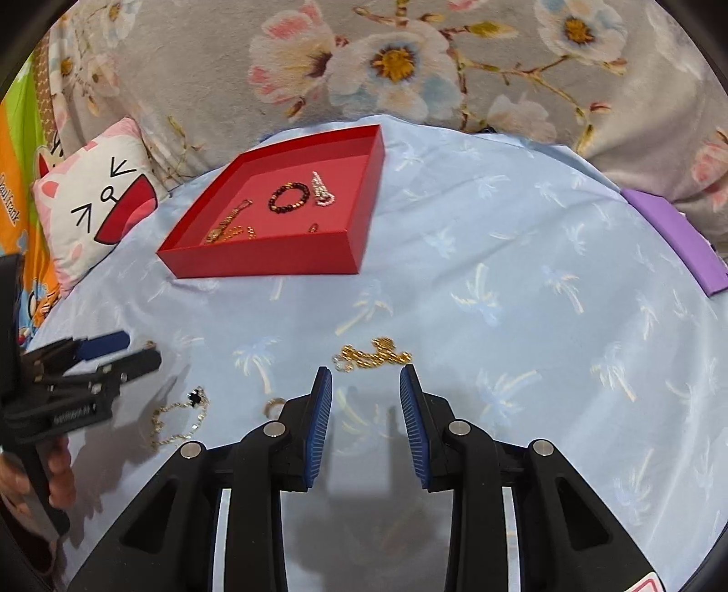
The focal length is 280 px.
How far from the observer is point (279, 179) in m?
0.39

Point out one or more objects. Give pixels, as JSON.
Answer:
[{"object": "thin gold necklace", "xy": [180, 417]}, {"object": "gold chain", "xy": [373, 355]}, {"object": "grey floral blanket", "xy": [410, 59]}, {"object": "cat-face pillow", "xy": [98, 201]}, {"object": "dark bead bracelet", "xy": [289, 196]}, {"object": "purple box", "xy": [678, 237]}]

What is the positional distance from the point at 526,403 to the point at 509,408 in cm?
1.2

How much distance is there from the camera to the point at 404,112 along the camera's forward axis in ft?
1.29

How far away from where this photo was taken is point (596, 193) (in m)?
0.29

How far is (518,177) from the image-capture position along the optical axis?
29.1 cm

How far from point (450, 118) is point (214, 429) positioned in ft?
1.74

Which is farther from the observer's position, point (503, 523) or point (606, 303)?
point (606, 303)

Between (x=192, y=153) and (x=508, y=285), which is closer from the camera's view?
(x=508, y=285)

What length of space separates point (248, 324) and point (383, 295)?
0.12 meters

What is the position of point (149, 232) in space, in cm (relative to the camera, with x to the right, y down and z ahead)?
(-41.9, -14.4, 41.6)

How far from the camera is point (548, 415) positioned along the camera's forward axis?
0.14 m

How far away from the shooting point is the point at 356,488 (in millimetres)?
129

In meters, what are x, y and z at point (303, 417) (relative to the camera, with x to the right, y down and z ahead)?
(-0.021, 0.037, 0.087)

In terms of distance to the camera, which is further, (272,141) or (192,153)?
(192,153)

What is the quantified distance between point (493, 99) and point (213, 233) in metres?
0.47

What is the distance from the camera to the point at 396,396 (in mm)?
166

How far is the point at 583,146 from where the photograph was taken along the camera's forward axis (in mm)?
310
